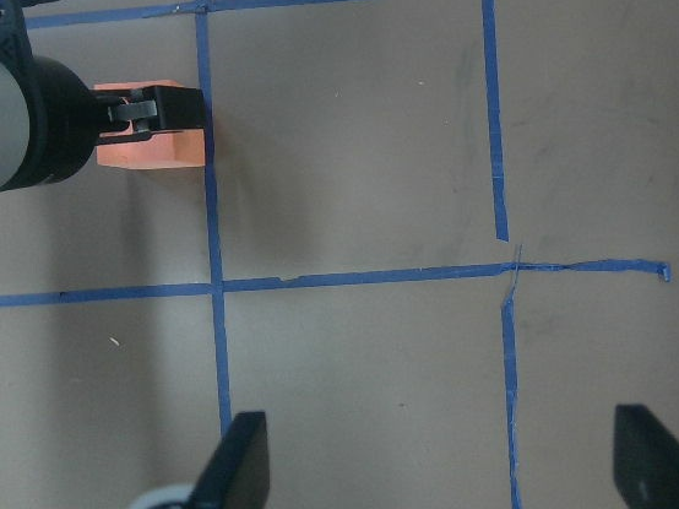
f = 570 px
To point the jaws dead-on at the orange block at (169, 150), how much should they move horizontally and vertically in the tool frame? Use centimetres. The in-plane displacement between the gripper axis and the orange block at (169, 150) amounts to 18.4 centimetres left and 7.9 centimetres up.
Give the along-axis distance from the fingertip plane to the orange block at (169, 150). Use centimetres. The orange block at (169, 150) lies ahead of the gripper tips, along the gripper axis, by 27.5 centimetres.
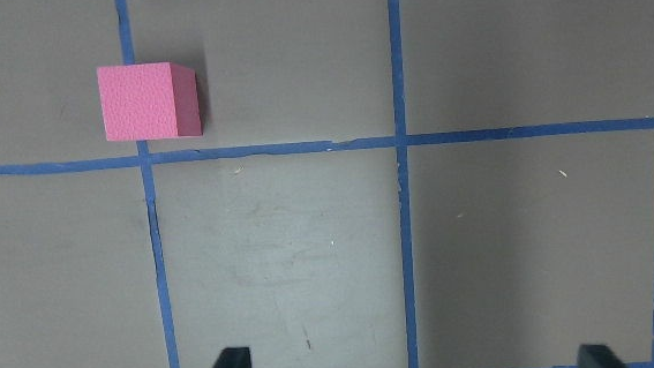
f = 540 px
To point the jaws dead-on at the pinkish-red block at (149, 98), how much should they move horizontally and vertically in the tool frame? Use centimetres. The in-plane displacement between the gripper axis and the pinkish-red block at (149, 98) amounts to 20.1 centimetres left and 8.0 centimetres up.
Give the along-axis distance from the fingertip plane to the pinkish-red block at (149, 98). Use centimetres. The pinkish-red block at (149, 98) lies ahead of the gripper tips, along the gripper axis, by 29.5 centimetres.
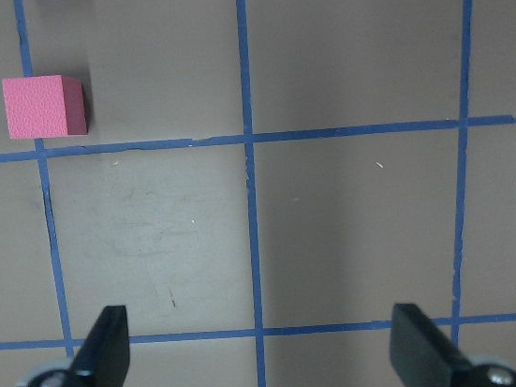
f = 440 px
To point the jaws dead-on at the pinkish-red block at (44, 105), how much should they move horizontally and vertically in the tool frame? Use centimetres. The in-plane displacement between the gripper axis and the pinkish-red block at (44, 105) amounts to 20.1 centimetres left and 7.8 centimetres up.
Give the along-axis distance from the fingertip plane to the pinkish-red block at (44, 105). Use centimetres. The pinkish-red block at (44, 105) lies ahead of the gripper tips, along the gripper axis, by 29.5 centimetres.
